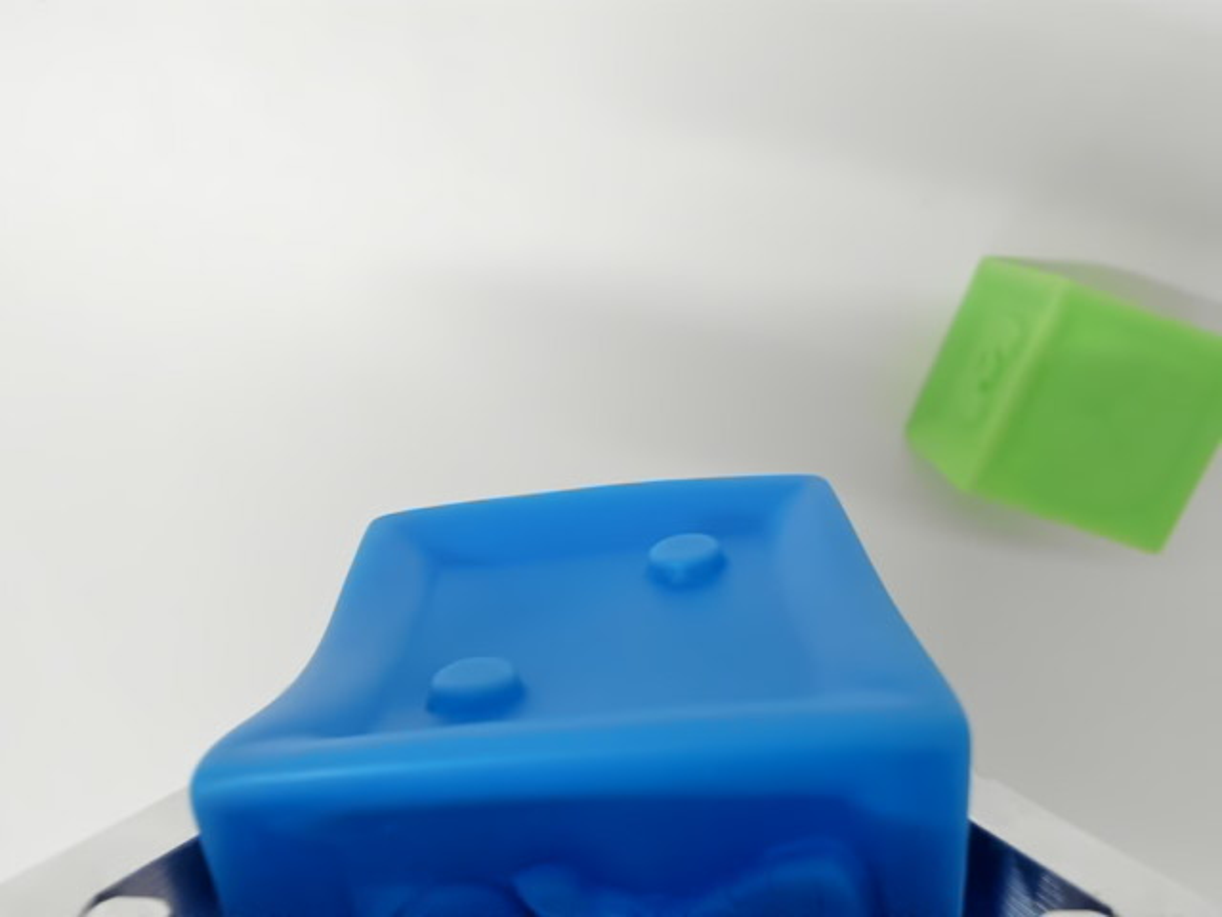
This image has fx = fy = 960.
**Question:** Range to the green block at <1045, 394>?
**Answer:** The green block at <1045, 394> sits about 9.1in away.

